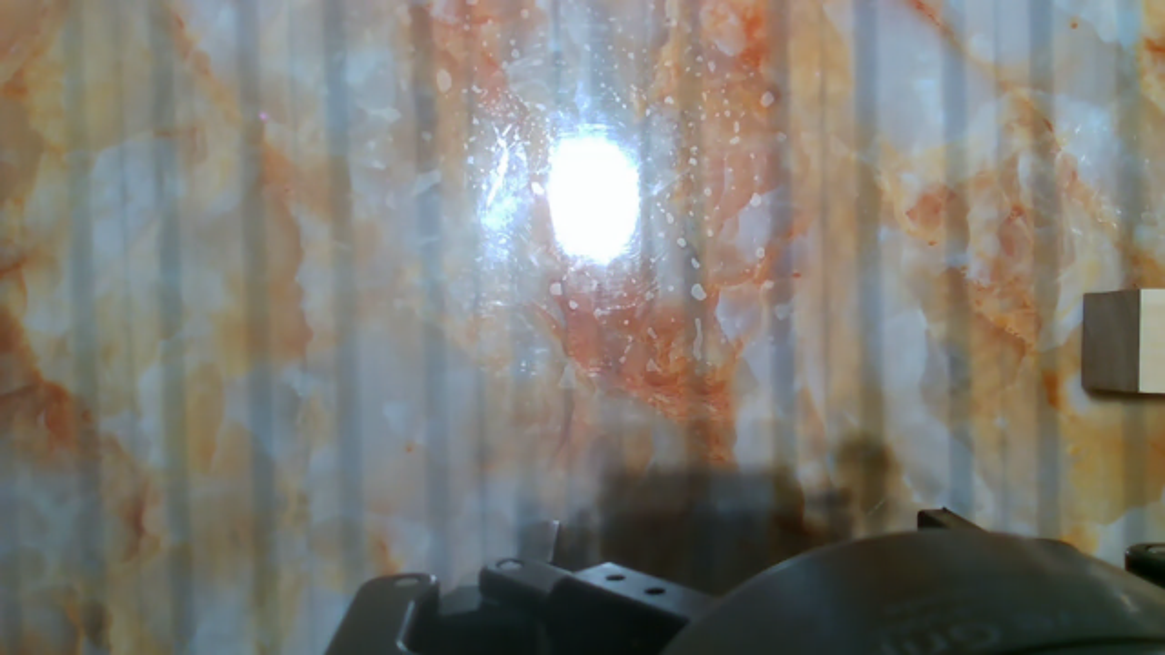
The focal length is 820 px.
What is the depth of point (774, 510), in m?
0.430
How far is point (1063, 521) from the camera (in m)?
0.431
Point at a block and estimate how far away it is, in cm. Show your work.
Location: (1122, 357)
Edge pixels: (1123, 292), (1123, 392)
Span in pixels = 392 - 292 = 100 px
Physical span: about 4.8 cm
Distance from the camera = focal length * physical span / span in pixels = 820 * 4.8 / 100 = 39.4 cm
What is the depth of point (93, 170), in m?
0.428
